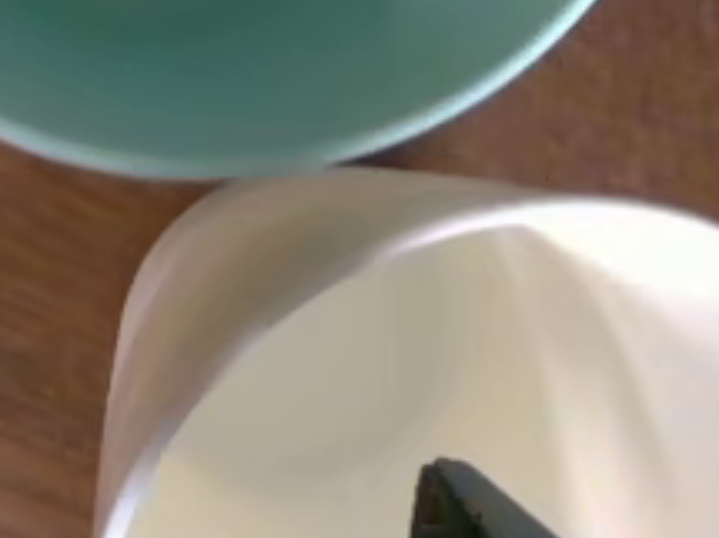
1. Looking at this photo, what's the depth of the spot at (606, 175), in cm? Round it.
19 cm.
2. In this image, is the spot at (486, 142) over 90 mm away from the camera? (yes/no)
Yes.
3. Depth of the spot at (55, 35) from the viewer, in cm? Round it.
15 cm.
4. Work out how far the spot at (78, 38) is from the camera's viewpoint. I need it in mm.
156 mm.
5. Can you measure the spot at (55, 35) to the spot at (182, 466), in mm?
73 mm.
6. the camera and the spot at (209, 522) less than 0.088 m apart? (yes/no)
No.
